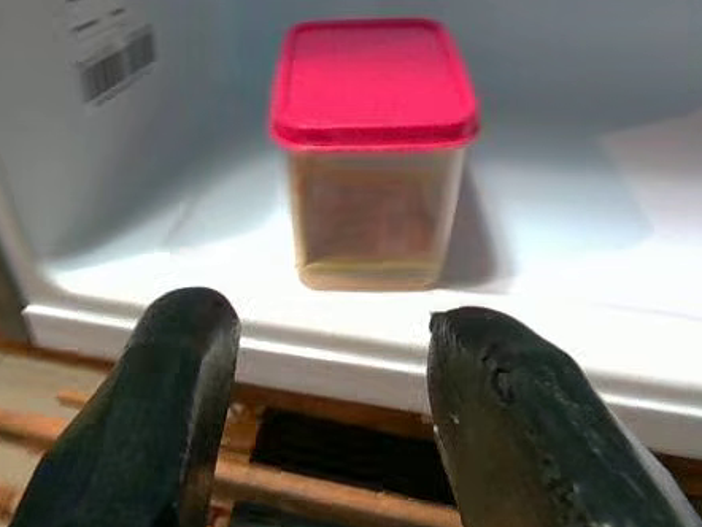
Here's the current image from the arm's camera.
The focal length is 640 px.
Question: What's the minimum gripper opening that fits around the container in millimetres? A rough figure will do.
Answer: roughly 50mm

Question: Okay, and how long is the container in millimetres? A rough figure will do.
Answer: roughly 97mm

